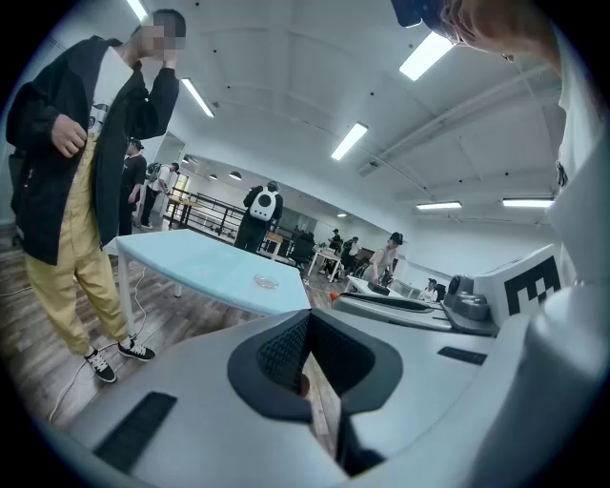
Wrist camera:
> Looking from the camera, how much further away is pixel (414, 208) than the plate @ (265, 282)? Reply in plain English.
Compared with the plate @ (265, 282), pixel (414, 208) is farther from the lens by 3.35 meters.
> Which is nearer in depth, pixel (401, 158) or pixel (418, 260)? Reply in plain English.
Of pixel (401, 158) and pixel (418, 260), the camera is closer to pixel (401, 158).
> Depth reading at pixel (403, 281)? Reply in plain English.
Measured from the camera, pixel (403, 281) is 4.26 meters away.
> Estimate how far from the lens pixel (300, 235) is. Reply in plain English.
The depth at pixel (300, 235) is 3.61 meters.
